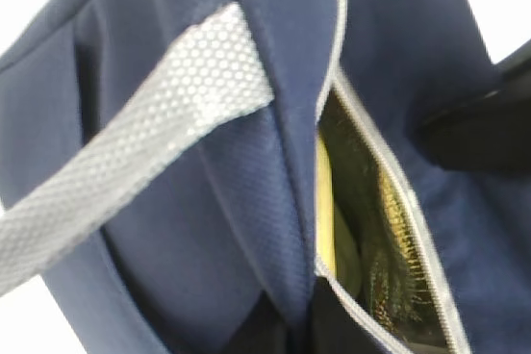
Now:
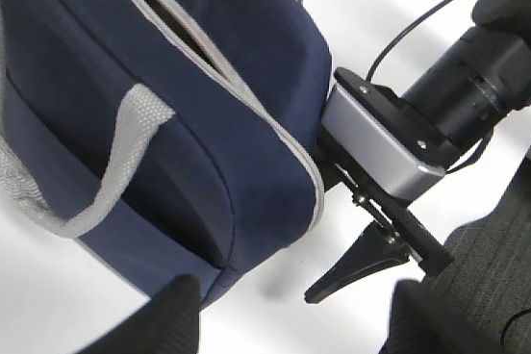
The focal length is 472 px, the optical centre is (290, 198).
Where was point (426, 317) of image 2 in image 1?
on the gripper
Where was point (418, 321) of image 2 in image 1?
on the gripper
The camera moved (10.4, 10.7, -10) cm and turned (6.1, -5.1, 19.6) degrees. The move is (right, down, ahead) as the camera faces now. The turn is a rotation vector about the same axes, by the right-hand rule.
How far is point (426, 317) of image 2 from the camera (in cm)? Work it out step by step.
Same point in image 1: it moves with the camera, so can't triangulate
Estimated depth ≈ 9.8 cm
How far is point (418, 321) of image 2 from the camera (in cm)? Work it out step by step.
Same point in image 1: it moves with the camera, so can't triangulate
Estimated depth ≈ 10.2 cm
